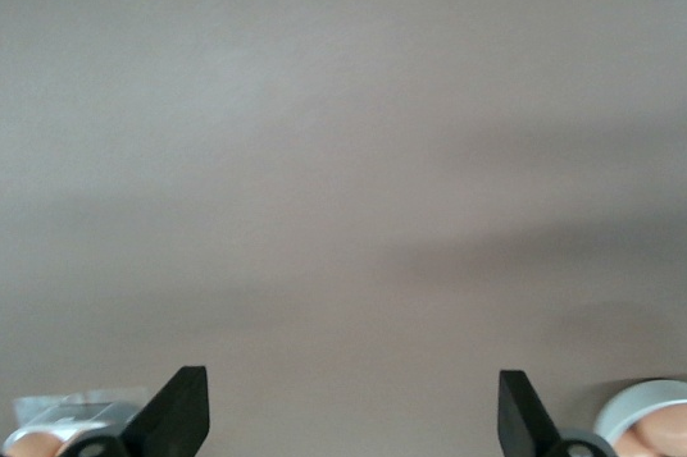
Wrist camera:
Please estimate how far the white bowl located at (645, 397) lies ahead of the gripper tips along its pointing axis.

Still 0.181 m.

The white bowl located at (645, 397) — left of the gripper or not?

Nope.

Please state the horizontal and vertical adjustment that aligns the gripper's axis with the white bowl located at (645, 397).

The gripper should go 0.198 m right and 0.105 m down.

